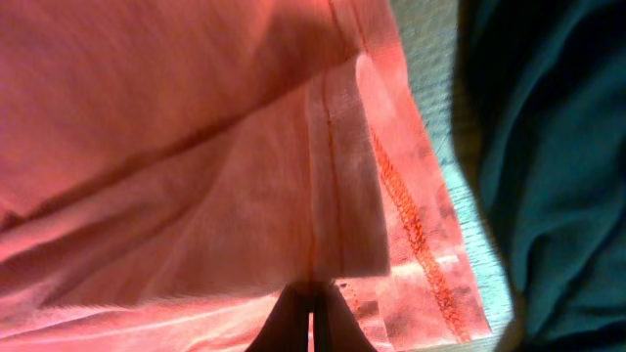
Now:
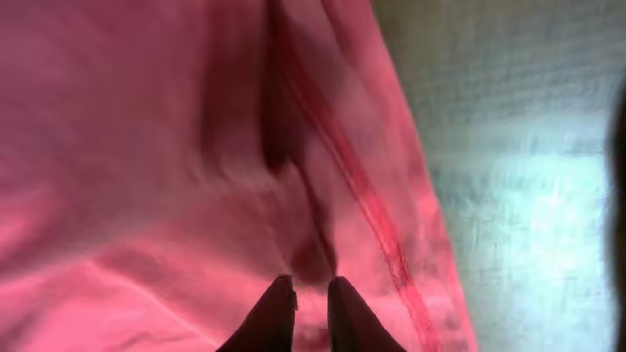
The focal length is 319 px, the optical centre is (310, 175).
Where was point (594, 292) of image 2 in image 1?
[481, 258]
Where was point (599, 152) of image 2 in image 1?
[450, 162]
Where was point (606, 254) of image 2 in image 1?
[479, 230]
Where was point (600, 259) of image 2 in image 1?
[476, 234]
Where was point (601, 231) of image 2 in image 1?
[470, 214]
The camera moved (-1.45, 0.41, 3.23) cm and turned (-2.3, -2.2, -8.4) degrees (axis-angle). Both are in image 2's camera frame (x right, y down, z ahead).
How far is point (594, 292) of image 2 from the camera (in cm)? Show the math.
Same point in image 1: (481, 258)
Lens distortion: small
Corrected for the turn = (481, 258) rotated by (2.3, 2.2, 8.4) degrees = (482, 271)
Shift in x = 482 - 594 = -112 px
Pixels from centre = 482 - 310 = 172 px
Depth = (focal length * move right - pixels from centre * move ahead) / shift = (319 * (-1.45) - 172 * 3.23) / (-112) = (-462.55 - 555.56) / (-112) = -1018.11 / (-112) = 9.1 cm
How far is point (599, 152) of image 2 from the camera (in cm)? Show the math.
Same point in image 1: (450, 162)
Lens distortion: small
Corrected for the turn = (450, 162) rotated by (2.3, 2.2, 8.4) degrees = (466, 171)
Shift in x = 466 - 599 = -133 px
Pixels from centre = 466 - 310 = 156 px
Depth = (focal length * move right - pixels from centre * move ahead) / shift = (319 * (-1.45) - 156 * 3.23) / (-133) = (-462.55 - 503.88) / (-133) = -966.43 / (-133) = 7.3 cm
